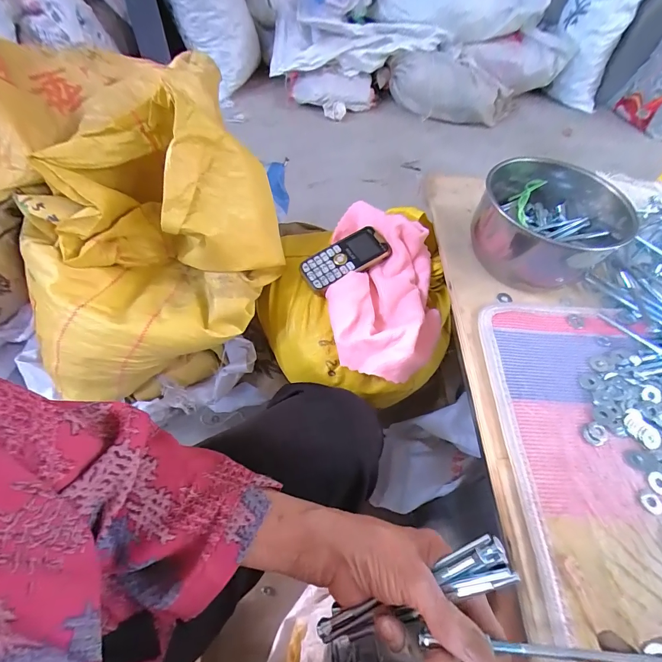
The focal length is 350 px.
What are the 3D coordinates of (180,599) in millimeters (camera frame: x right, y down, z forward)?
(-118, 210, 273)

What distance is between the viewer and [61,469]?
0.25 m

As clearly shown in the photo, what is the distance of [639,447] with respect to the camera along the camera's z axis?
1.088 ft

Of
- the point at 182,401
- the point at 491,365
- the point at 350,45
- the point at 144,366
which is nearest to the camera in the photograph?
the point at 491,365

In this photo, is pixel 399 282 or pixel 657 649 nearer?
pixel 657 649

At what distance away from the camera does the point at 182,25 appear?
1104 mm

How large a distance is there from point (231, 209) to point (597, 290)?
0.48 metres

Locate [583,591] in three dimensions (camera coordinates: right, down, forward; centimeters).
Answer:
(19.0, 19.6, 26.2)

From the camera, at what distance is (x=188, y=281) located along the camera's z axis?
0.49 m

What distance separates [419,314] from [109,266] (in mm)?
397

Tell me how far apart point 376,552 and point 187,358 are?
39.9 cm

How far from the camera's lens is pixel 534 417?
0.34 m

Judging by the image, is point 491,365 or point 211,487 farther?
point 491,365

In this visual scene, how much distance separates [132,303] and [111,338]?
0.05 m

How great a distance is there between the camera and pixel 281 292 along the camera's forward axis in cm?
51.3

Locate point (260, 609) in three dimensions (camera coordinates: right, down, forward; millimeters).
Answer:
(-130, 512, 642)

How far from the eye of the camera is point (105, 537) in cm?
28.4

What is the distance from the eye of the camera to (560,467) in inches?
12.46

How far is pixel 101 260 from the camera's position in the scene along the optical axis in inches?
16.88

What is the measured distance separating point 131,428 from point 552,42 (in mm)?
2907

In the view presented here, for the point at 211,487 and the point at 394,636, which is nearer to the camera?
the point at 394,636

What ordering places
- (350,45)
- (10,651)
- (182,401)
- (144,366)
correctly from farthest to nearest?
(350,45) > (182,401) > (144,366) > (10,651)

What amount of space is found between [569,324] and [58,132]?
64.3 centimetres
